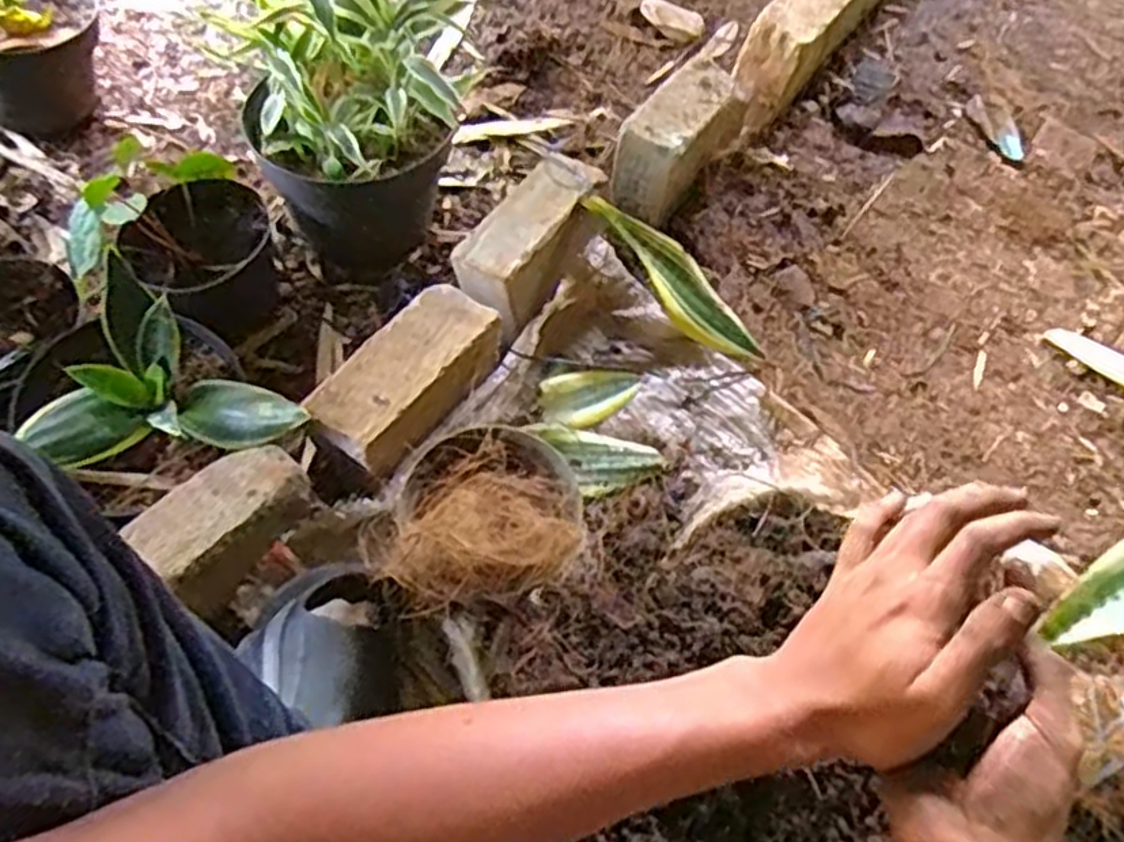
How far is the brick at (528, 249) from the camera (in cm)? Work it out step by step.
Endpoints: (600, 170), (475, 301)
Actual size ~ 18.9 cm
Size in the image = sqrt((600 - 475)**2 + (301 - 170)**2) = 181 px
Focal length ~ 870 px
Distance = focal length * actual size / size in the image = 870 * 18.9 / 181 = 90.8 cm
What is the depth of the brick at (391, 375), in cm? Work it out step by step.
Endpoints: (478, 303), (331, 452)
Actual size ~ 19.2 cm
Size in the image = sqrt((478 - 331)**2 + (452 - 303)**2) = 209 px
Distance = focal length * actual size / size in the image = 870 * 19.2 / 209 = 79.9 cm
